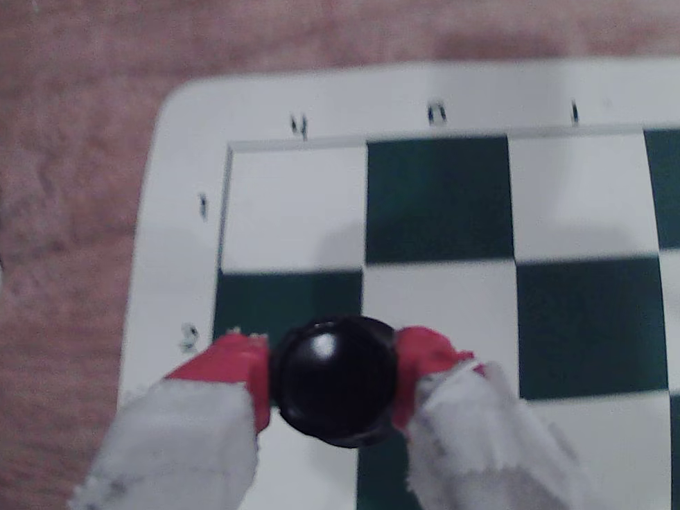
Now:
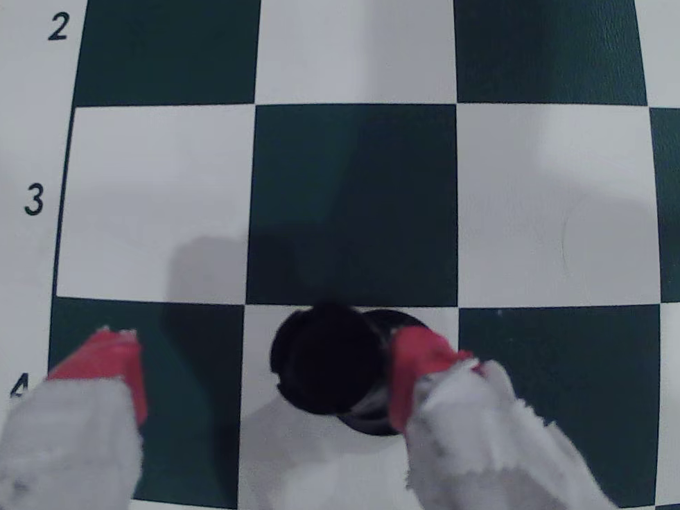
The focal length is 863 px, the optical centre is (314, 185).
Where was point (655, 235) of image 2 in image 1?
[670, 498]
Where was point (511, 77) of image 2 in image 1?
[562, 385]
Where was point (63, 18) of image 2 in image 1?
[191, 331]
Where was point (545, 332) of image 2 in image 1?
out of view
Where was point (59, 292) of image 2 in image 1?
out of view
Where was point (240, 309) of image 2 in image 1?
out of view
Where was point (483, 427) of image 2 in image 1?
on the gripper
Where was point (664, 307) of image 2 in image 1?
out of view
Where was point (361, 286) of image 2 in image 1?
out of view
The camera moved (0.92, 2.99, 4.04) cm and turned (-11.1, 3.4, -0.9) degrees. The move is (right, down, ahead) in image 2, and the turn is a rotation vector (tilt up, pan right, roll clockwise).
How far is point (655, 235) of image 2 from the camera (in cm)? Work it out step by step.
Same point in image 1: (670, 498)
Lens distortion: too large to triangulate
Depth by eye ≈ 14.3 cm
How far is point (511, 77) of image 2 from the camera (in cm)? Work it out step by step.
Same point in image 1: (562, 385)
Lens distortion: too large to triangulate
Depth by eye ≈ 15.4 cm
